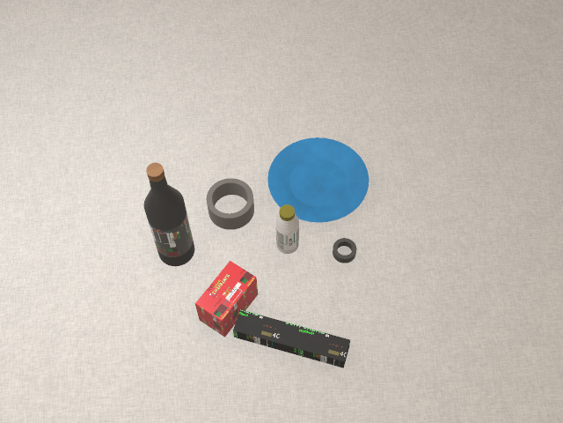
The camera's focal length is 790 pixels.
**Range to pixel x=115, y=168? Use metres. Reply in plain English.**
From the look of it, pixel x=115, y=168 is 1.77 m from the camera.

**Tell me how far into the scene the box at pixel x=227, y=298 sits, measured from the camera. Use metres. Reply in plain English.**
The distance from the camera to the box at pixel x=227, y=298 comes out to 1.51 m.

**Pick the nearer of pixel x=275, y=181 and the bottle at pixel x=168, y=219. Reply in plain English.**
In the depth comparison of pixel x=275, y=181 and the bottle at pixel x=168, y=219, the closer one is the bottle at pixel x=168, y=219.

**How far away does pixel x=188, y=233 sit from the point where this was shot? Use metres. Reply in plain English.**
Pixel x=188, y=233 lies at roughly 1.57 m from the camera.

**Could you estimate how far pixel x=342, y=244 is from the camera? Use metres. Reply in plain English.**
Along the camera's viewing axis, pixel x=342, y=244 is 1.65 m out.

